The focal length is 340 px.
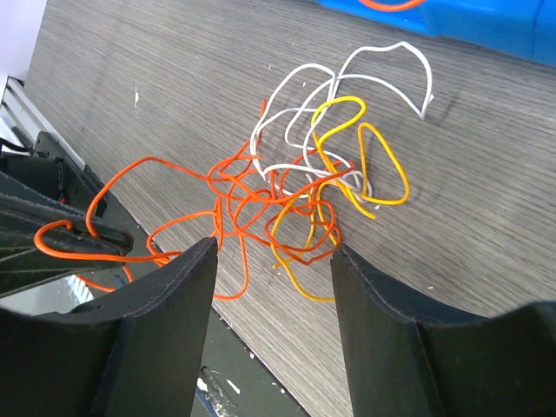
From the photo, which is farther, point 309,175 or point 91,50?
point 91,50

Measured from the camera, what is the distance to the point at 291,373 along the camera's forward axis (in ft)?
0.69

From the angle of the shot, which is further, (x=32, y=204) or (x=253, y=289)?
(x=253, y=289)

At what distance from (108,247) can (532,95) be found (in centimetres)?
20.7

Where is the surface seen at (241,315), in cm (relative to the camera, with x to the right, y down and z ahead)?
(-2.7, 7.6, 23.9)

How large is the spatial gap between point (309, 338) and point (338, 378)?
0.03m

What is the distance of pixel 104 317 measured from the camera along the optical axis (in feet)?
0.21

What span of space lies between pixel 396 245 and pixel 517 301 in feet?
0.19

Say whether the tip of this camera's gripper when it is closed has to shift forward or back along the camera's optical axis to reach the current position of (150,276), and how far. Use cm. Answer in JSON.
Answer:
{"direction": "back", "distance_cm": 5.0}

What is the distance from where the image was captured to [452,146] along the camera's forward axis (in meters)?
0.17

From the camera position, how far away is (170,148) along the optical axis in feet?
0.98

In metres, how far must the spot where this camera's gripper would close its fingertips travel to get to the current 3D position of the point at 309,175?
0.08

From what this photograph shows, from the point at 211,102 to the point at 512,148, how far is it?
20.7cm

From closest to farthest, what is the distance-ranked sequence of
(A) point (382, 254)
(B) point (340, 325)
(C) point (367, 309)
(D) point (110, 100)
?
1. (C) point (367, 309)
2. (B) point (340, 325)
3. (A) point (382, 254)
4. (D) point (110, 100)

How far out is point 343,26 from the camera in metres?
0.21

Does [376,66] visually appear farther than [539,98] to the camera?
Yes

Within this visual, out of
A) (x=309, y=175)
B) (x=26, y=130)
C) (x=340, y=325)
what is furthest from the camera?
(x=26, y=130)

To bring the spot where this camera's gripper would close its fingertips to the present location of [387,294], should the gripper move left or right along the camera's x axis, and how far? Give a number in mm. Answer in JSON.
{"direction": "right", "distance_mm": 31}

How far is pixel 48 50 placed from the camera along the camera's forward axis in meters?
0.48

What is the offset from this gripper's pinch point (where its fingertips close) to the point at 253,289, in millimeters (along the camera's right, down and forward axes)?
(-15, 38, 84)

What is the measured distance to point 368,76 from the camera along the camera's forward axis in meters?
0.19

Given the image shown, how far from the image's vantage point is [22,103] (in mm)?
521

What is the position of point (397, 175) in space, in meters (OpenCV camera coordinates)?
(0.063, -0.017, 0.182)

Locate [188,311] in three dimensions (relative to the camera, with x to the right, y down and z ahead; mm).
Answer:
(-28, 32, 104)

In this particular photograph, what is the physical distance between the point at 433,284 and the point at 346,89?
0.12 m

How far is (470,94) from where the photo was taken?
164 millimetres

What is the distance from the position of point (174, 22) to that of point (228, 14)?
7.2 centimetres
